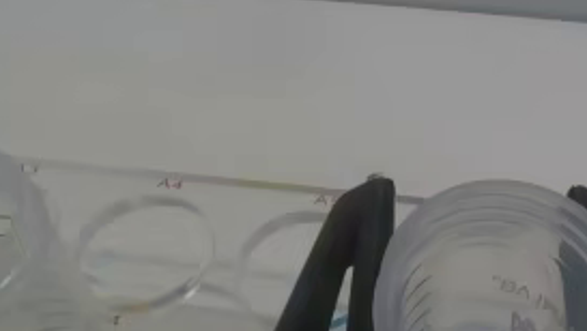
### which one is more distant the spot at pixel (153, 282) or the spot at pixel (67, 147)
The spot at pixel (67, 147)

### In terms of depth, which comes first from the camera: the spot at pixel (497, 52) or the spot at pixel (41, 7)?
The spot at pixel (497, 52)

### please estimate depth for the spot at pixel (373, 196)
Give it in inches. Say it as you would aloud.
Five inches

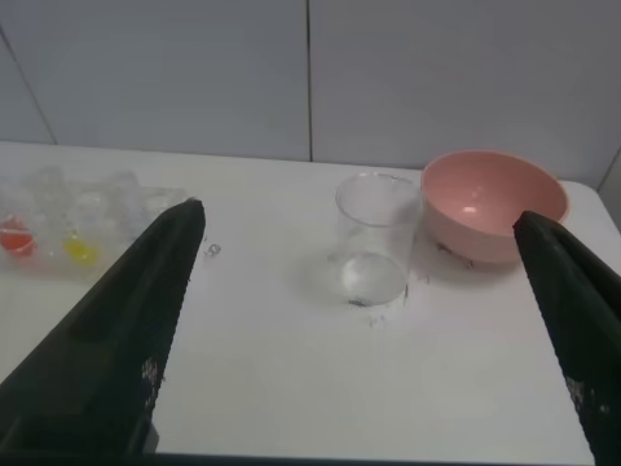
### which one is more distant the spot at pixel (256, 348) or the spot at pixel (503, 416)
The spot at pixel (256, 348)

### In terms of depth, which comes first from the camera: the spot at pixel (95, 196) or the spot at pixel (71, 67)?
The spot at pixel (95, 196)

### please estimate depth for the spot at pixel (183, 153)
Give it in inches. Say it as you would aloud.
Twenty-five inches

